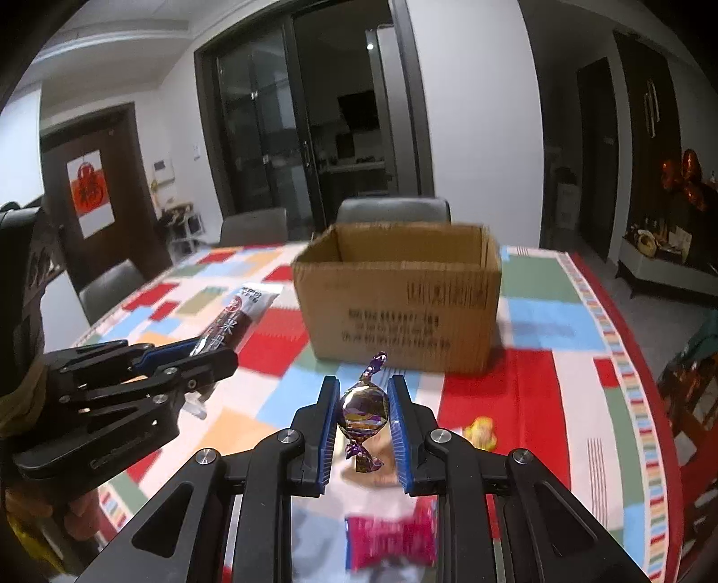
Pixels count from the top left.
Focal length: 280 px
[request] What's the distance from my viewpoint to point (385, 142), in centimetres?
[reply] about 149.3 centimetres
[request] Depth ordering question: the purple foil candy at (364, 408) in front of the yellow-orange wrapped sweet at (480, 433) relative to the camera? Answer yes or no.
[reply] yes
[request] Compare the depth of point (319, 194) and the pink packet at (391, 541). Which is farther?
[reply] point (319, 194)
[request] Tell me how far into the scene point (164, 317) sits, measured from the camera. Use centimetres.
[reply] about 59.5 centimetres
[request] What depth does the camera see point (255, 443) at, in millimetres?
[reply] about 283 millimetres
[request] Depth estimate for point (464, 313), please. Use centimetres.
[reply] about 27.3 centimetres
